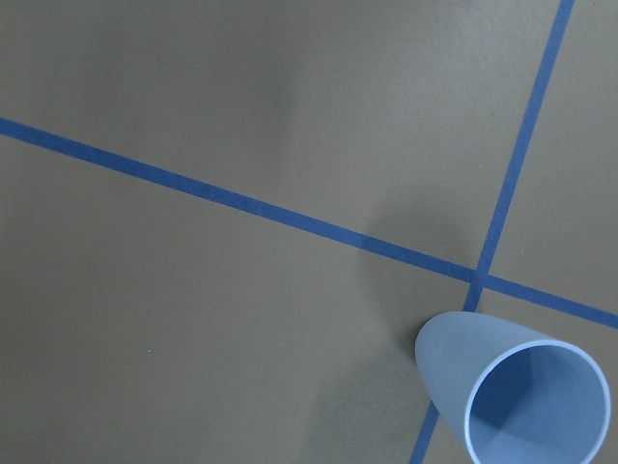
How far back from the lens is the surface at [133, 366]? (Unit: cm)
29.9
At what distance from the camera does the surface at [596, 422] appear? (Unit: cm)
23.1
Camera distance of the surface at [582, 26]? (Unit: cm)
31.7
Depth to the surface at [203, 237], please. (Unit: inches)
11.7
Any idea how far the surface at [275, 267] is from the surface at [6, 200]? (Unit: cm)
17.5
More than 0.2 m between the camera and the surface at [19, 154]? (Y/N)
Y
